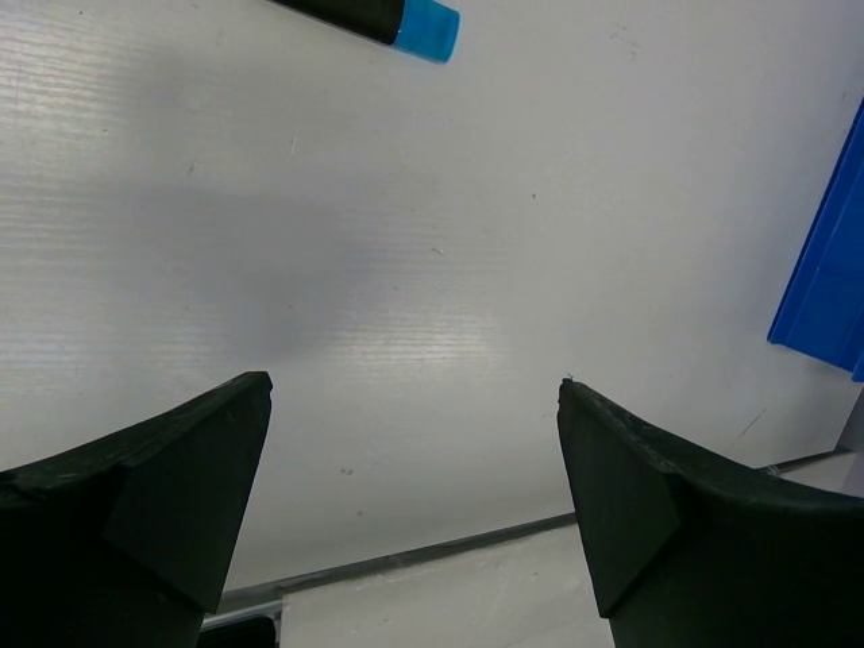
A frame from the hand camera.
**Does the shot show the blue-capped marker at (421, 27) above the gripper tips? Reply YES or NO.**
YES

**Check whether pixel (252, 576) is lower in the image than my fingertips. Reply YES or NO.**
YES

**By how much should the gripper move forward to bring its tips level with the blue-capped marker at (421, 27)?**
around 20.2cm

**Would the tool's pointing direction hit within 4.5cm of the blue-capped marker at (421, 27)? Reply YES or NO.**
YES

